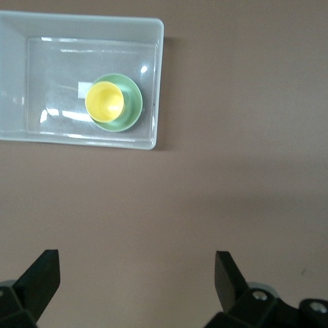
1. Could you estimate how far the cup near x=104, y=101 is from the fingertips of the gripper?
40.9 centimetres
2. How far ahead of the fingertips is the bowl near x=130, y=109, measured along the gripper's pointing direction?
39.0 centimetres
3. Sideways adjustment for the bowl near x=130, y=109?
3.7 centimetres left
